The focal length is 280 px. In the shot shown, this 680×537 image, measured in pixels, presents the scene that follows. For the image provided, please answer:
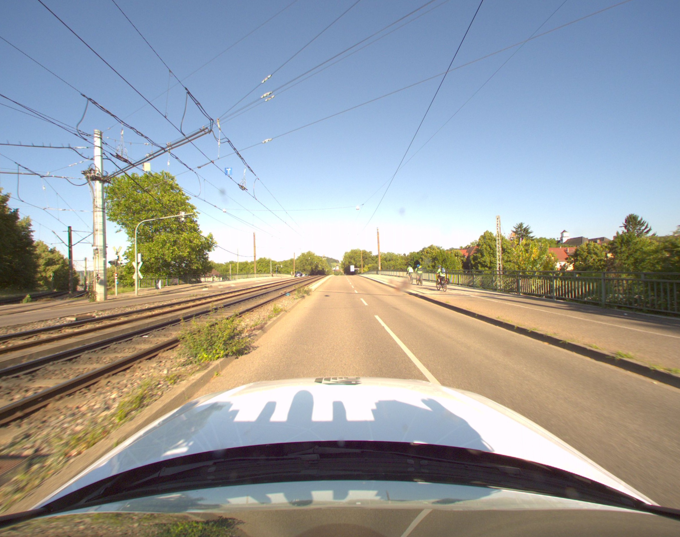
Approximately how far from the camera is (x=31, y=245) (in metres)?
34.0

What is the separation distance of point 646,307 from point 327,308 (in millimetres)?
10067

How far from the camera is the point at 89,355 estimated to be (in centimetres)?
524

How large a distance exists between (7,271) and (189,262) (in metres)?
19.2

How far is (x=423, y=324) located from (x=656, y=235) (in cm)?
780

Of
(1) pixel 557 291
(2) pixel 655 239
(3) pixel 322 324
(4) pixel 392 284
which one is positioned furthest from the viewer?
(4) pixel 392 284

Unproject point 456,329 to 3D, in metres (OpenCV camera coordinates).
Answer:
(3.05, 1.57, 7.41)

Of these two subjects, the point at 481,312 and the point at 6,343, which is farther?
the point at 481,312

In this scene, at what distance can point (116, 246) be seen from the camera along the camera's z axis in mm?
22447

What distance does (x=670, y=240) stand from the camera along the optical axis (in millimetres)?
8584

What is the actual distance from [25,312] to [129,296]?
32.7 feet

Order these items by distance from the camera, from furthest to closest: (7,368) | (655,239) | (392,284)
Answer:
(392,284) > (655,239) > (7,368)

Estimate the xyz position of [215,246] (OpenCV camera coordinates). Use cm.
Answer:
(-1772, -314, 3936)

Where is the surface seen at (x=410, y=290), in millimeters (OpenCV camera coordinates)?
(4495, 1442, 18185)

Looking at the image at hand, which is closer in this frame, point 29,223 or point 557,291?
point 557,291

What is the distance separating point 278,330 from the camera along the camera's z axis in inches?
289

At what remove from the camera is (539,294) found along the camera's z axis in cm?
1365

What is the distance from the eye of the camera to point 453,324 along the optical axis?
26.4 ft

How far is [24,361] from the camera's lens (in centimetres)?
485

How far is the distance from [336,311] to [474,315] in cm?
483

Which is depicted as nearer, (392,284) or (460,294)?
(460,294)

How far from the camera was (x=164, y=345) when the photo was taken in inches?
219

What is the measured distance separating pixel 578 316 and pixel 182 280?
39454 millimetres
